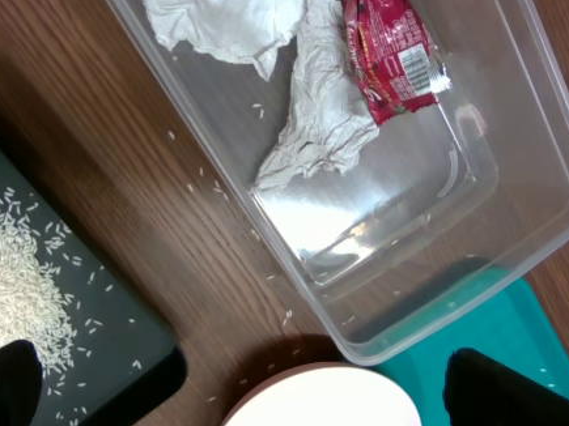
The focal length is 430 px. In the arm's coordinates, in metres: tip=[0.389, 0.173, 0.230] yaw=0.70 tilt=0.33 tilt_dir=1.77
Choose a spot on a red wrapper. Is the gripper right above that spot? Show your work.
Red wrapper: pixel (390, 43)
Where the gripper would land: (194, 206)
Offset right in the image ≈ 0.128 m
Offset up in the image ≈ 0.115 m
Image right, in the arm's axes = (cos(yaw), sin(yaw)) = (cos(0.70), sin(0.70)) = (0.765, 0.644)
Image up, in the arm's axes = (-sin(yaw), cos(yaw)) = (-0.644, 0.765)
Move = offset right · image right + offset up · image up = 0.128 · (0.765, 0.644) + 0.115 · (-0.644, 0.765) = (0.024, 0.170) m
New position = tip + move = (0.389, 0.173) + (0.024, 0.170) = (0.413, 0.343) m
Length of the move = √(0.024² + 0.170²) = 0.172 m
Lined up (within 0.02 m)? 0.172 ≥ 0.02, so no
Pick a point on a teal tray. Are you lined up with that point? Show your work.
Teal tray: pixel (506, 329)
Where the gripper would land: (194, 206)
Offset right in the image ≈ 0.278 m
Offset up in the image ≈ -0.115 m
Image right, in the arm's axes = (cos(yaw), sin(yaw)) = (cos(0.70), sin(0.70)) = (0.765, 0.644)
Image up, in the arm's axes = (-sin(yaw), cos(yaw)) = (-0.644, 0.765)
Move = offset right · image right + offset up · image up = 0.278 · (0.765, 0.644) + (-0.115) · (-0.644, 0.765) = (0.287, 0.091) m
New position = tip + move = (0.389, 0.173) + (0.287, 0.091) = (0.676, 0.264) m
Length of the move = √(0.287² + 0.091²) = 0.301 m
Lined up (within 0.02 m)? 0.301 ≥ 0.02, so no
